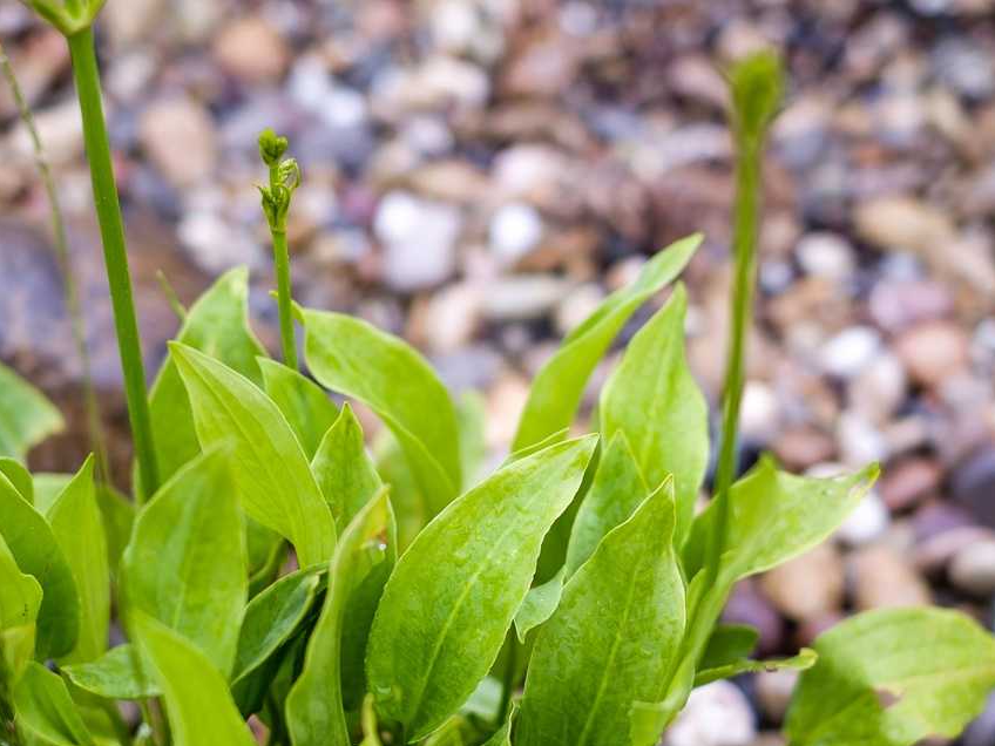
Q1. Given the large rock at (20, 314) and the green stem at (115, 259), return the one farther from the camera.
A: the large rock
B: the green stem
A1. A

